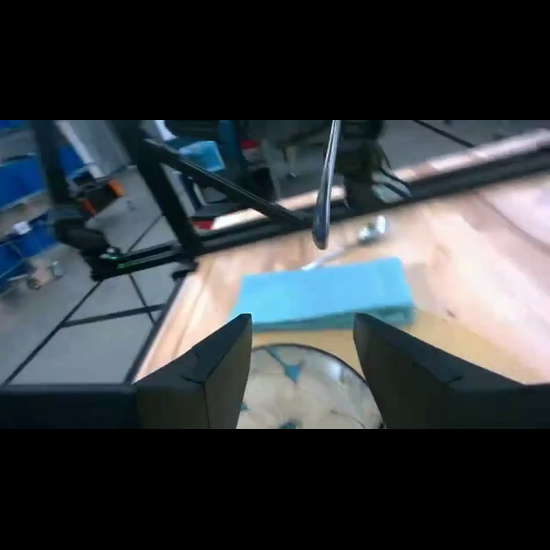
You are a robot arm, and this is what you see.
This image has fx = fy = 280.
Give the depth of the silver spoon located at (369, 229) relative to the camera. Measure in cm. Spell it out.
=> forty-seven centimetres
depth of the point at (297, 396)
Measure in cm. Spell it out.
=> twenty-seven centimetres
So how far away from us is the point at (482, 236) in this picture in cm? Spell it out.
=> thirty-nine centimetres
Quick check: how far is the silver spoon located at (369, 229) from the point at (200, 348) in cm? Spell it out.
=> forty-four centimetres
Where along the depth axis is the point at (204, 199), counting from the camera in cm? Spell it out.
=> two hundred forty-six centimetres
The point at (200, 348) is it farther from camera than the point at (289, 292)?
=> no
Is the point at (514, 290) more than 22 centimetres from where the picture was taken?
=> yes
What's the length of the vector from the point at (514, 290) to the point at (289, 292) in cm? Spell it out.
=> twenty-six centimetres
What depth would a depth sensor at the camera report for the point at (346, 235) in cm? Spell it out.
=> fifty centimetres
